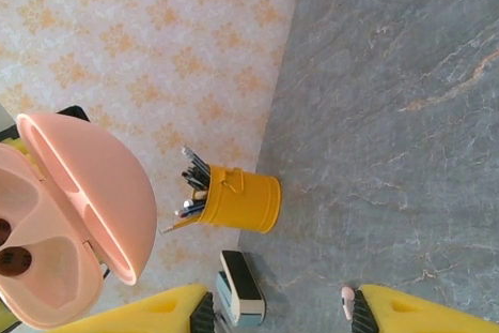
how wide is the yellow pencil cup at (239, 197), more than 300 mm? No.
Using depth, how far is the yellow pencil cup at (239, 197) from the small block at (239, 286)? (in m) ~0.139 m.
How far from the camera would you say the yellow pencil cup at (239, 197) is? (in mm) ~616 mm.
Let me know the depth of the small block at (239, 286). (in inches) ~25.0 in.
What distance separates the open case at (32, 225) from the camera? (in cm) ~9.6 cm.
